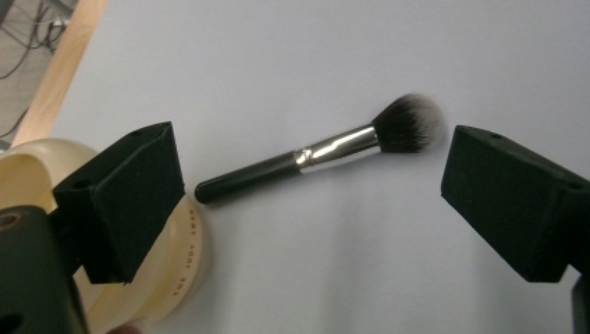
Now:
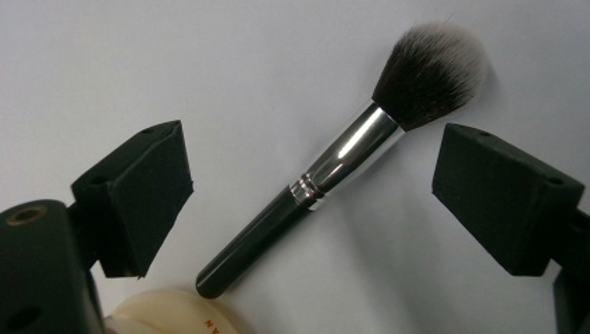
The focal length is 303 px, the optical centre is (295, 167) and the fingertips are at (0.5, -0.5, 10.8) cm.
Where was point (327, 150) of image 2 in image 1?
[328, 139]
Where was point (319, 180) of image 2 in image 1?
[315, 154]
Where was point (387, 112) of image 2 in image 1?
[376, 132]
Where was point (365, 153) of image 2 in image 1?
[350, 150]
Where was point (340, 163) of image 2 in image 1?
[332, 150]
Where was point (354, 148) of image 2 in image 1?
[345, 144]
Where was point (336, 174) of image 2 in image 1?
[326, 155]
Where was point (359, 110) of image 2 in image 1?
[357, 125]
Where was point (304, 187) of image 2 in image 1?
[303, 154]
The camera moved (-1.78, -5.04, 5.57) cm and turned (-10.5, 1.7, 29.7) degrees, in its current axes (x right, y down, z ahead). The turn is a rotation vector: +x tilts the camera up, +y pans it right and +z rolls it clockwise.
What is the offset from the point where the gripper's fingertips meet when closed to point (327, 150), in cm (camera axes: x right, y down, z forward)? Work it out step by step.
Same point in image 1: (328, 139)
Lens distortion: small
Corrected for the turn = (328, 139) rotated by (10.5, -1.7, -29.7) degrees = (287, 73)
Parallax in y = 73 - 150 = -77 px
Pixels from centre = 73 - 167 = -94 px
Depth = (focal length × move down - pixels from centre × move ahead) / parallax = (303 × (-5.04) - (-94) × 5.57) / (-77) = (-1527.12 - (-523.58)) / (-77) = -1003.54 / (-77) = 13.0 cm
Right of the camera = (x - centre x) × depth / focal length = (327 - 295) × 13.0 / 303 = 1.4 cm
Down from the camera = (y - centre y) × depth / focal length = (150 - 167) × 13.0 / 303 = -0.7 cm
From the fingertips = (right, down, depth) - fingertips = (1.4, -0.7, 13.0) - (0.5, -0.5, 10.8) = (0.9, -0.2, 2.2) cm
If I closed now, would that point be between the fingertips? no
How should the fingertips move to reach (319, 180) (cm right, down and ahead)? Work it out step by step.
Same point in image 1: (315, 154)
Lens distortion: small
Corrected for the turn = (315, 154) rotated by (10.5, -1.7, -29.7) degrees = (283, 94)
Parallax in y = 94 - 180 = -86 px
Pixels from centre = 94 - 167 = -73 px
Depth = (focal length × move down - pixels from centre × move ahead) / parallax = (303 × (-5.04) - (-73) × 5.57) / (-86) = (-1527.12 - (-406.61)) / (-86) = -1120.51 / (-86) = 13.0 cm
Right of the camera = (x - centre x) × depth / focal length = (319 - 295) × 13.0 / 303 = 1.0 cm
Down from the camera = (y - centre y) × depth / focal length = (180 - 167) × 13.0 / 303 = 0.6 cm
From the fingertips = (right, down, depth) - fingertips = (1.0, 0.6, 13.0) - (0.5, -0.5, 10.8) = (0.5, 1.1, 2.2) cm
If I closed now, would that point be between the fingertips? no
